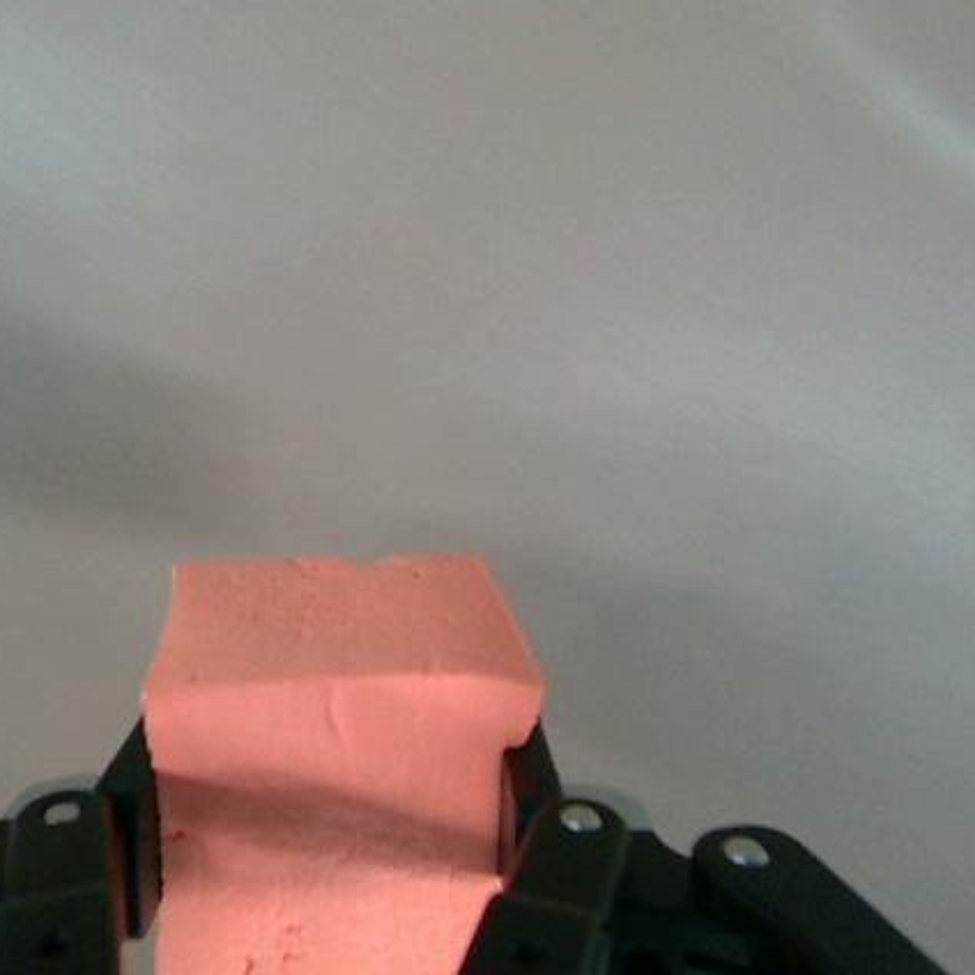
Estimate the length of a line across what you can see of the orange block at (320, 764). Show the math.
Real span ≈ 5.2 cm
Opposite edges: (155, 764), (500, 764)
Span in the image = 500 - 155 = 345 px
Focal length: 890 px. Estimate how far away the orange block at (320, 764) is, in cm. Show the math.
Distance from the camera = focal length × real span / span in the image = 890 × 5.2 / 345 = 13.4 cm
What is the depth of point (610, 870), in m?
0.105
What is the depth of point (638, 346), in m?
0.351
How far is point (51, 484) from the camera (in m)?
0.351
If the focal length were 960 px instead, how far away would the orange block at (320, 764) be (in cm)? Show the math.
Distance from the camera = focal length × real span / span in the image = 960 × 5.2 / 345 = 14.5 cm
